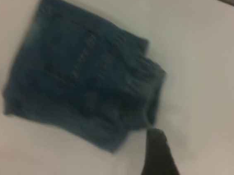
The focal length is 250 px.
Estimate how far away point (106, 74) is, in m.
0.455
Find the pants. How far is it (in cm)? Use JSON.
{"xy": [80, 80], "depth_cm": 45.9}
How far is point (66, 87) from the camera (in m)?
0.461
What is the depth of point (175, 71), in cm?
48.7
